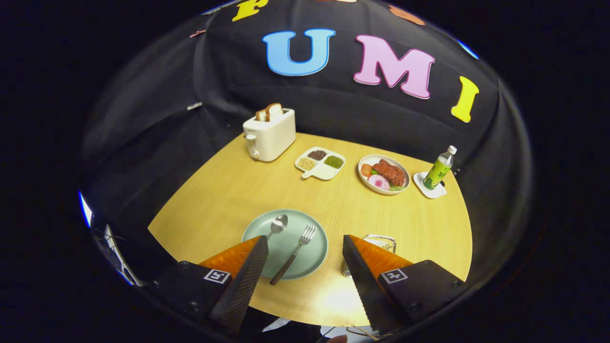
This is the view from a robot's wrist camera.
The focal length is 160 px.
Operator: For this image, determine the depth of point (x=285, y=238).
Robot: 356 millimeters.
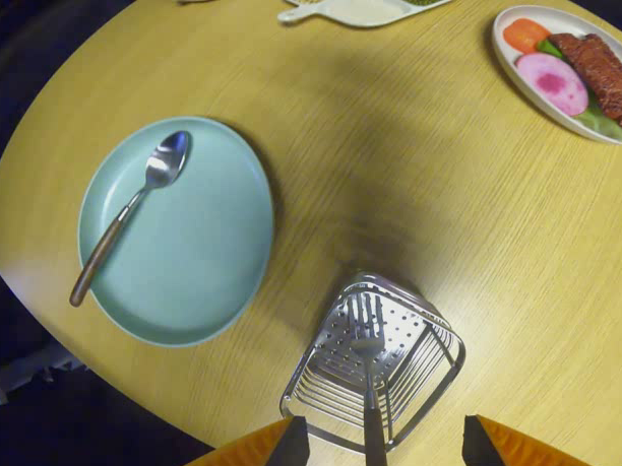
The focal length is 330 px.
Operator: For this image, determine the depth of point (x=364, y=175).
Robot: 258 millimeters.
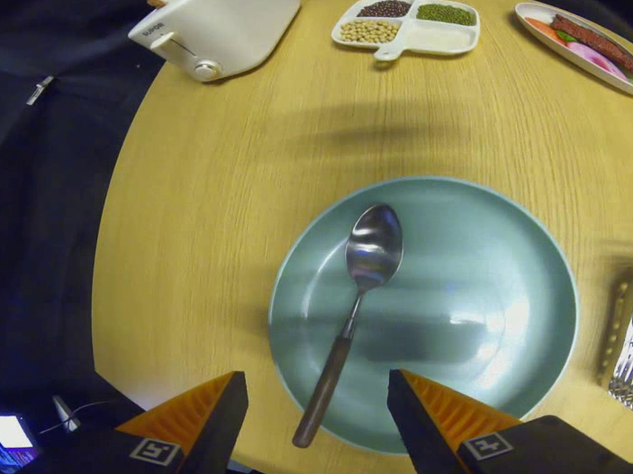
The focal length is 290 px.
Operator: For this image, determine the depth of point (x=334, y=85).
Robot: 263 millimeters.
